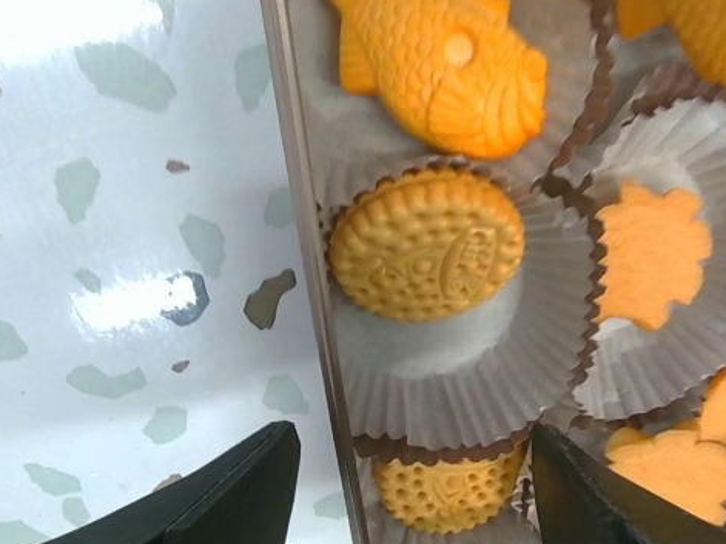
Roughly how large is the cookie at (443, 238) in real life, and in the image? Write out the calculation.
Physical size: about 4.6 cm
Endpoints: (336, 279), (518, 211)
Size in pixels = sqrt((518 - 336)^2 + (279 - 211)^2) = 194 px
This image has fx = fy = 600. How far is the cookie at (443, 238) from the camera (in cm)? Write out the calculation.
Distance from the camera = focal length * physical size / size in pixels = 600 * 4.6 / 194 = 14.2 cm
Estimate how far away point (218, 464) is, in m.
0.112
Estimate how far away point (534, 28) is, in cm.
13.2
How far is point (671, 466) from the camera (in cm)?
17.7
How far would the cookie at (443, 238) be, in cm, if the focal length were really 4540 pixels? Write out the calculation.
Distance from the camera = focal length * physical size / size in pixels = 4540 * 4.6 / 194 = 107.6 cm
